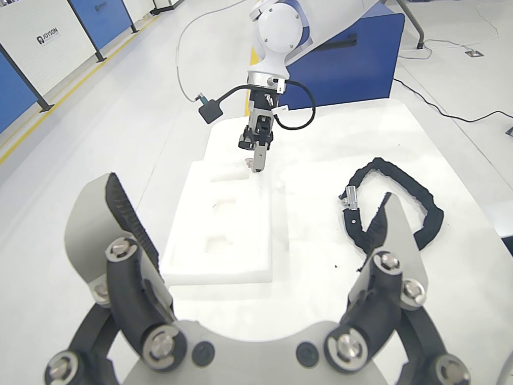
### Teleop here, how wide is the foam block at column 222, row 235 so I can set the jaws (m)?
0.198 m

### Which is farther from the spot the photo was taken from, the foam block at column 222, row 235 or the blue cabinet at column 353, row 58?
the blue cabinet

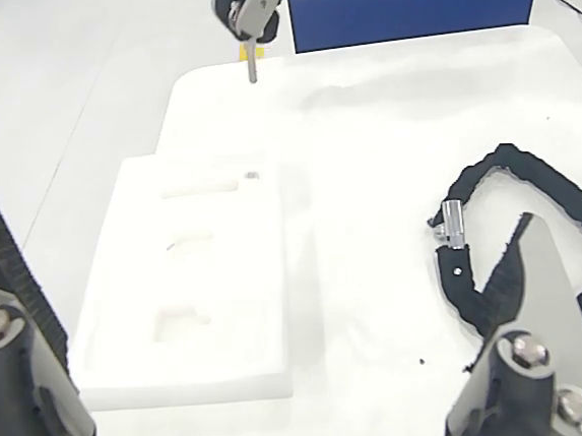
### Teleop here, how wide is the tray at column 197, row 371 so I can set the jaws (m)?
0.197 m

